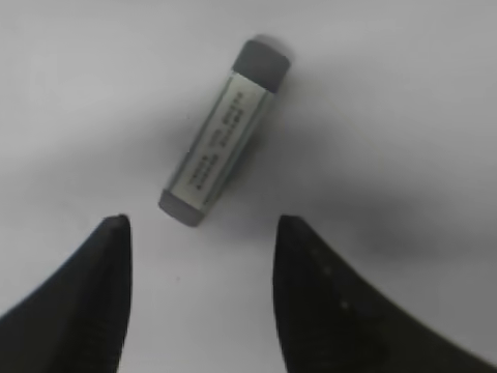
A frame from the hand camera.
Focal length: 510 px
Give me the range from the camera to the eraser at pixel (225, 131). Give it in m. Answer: 0.152
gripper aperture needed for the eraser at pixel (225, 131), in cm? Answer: 1.5
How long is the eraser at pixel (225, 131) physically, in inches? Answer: 2.5
